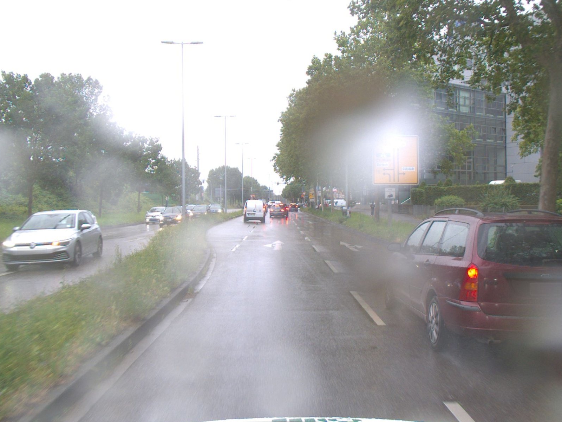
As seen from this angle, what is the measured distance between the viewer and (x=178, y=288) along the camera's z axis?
9647mm

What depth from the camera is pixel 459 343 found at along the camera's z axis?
5.14m

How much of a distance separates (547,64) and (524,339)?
1081cm

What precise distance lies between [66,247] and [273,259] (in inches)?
222

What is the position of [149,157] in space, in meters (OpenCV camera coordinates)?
(-15.36, -6.05, 66.61)

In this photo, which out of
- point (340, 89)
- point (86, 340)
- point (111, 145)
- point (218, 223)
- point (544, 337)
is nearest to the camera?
point (544, 337)

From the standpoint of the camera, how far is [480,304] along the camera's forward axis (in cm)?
515

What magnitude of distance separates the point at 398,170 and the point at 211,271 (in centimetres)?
2081

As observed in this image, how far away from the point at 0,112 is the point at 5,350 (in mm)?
36414

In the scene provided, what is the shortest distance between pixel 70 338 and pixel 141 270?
3695 millimetres

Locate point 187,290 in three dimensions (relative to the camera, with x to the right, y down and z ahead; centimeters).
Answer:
(-161, 131, 978)

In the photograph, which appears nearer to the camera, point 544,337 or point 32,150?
point 544,337

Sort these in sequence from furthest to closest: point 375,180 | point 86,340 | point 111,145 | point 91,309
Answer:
point 111,145 > point 375,180 > point 91,309 > point 86,340

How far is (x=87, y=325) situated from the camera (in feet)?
18.7

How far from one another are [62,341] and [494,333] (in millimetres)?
3776

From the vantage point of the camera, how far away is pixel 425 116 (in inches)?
1373

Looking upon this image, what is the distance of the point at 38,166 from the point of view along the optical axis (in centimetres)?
3693

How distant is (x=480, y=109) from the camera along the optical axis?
30601mm

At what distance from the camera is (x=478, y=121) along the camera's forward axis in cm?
3075

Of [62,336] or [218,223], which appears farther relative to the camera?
[218,223]

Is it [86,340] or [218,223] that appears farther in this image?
[218,223]

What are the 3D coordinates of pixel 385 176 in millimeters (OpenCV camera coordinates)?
(5907, -1866, 31931)

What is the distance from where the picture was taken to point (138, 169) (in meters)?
53.6
